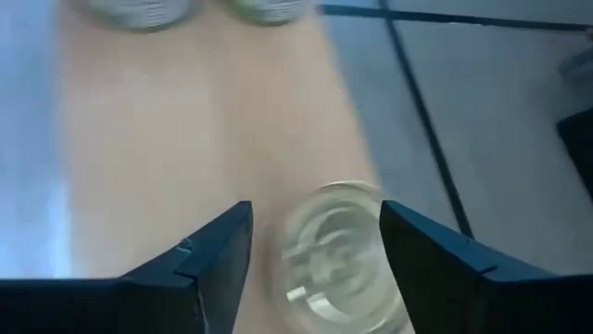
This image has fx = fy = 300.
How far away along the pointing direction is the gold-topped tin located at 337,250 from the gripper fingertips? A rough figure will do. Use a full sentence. Moving straight along its axis, the tool tip reaches the level of the gold-topped tin located at 337,250 after 44 mm.
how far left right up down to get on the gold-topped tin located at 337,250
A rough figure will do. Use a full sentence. Aligning the claw with the gold-topped tin located at 337,250 in the tool frame takes 13 mm right and 47 mm down.
